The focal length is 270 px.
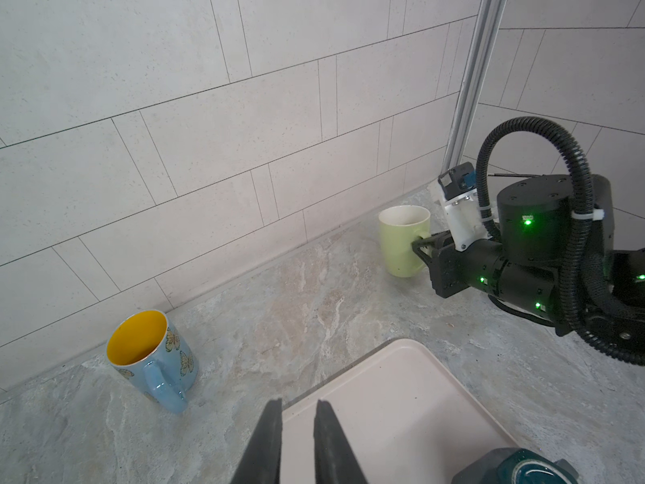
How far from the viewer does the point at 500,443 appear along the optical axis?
0.337 metres

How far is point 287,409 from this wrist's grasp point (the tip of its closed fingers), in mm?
314

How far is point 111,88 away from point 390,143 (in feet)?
1.796

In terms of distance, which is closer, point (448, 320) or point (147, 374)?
point (147, 374)

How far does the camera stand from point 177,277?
0.513 meters

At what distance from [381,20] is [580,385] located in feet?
1.991

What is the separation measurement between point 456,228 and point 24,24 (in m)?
0.532

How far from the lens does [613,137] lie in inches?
21.80

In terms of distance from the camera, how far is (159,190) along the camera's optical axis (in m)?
0.425

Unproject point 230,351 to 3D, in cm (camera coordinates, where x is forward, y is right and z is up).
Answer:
(44.0, -15.9, -17.7)

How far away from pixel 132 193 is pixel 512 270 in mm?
516

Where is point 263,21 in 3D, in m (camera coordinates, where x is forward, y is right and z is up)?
(0.406, -0.088, 0.301)

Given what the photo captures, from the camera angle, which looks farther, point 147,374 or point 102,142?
point 102,142

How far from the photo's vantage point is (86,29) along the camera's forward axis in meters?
0.302

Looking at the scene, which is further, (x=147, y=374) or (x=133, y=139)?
(x=133, y=139)

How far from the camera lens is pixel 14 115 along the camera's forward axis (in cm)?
29.4

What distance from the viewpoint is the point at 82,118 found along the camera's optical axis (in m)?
0.331

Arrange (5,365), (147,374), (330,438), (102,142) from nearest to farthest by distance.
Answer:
(330,438) → (147,374) → (102,142) → (5,365)

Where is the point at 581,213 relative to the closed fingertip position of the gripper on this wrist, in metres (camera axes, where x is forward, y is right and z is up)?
(0.137, 0.205, 0.075)

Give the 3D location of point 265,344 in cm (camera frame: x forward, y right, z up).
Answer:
(44.8, -10.0, -16.5)

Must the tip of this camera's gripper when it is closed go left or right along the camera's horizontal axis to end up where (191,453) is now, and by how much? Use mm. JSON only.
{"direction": "left", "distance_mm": 166}

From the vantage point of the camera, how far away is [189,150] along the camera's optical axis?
0.425m

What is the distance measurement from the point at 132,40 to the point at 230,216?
0.904 feet

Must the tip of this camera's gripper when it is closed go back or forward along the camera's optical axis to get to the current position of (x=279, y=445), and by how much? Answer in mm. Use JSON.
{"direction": "back", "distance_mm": 21}

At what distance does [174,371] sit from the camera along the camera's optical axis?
355mm

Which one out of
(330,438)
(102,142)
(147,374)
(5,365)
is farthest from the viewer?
(5,365)

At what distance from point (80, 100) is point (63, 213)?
0.503ft
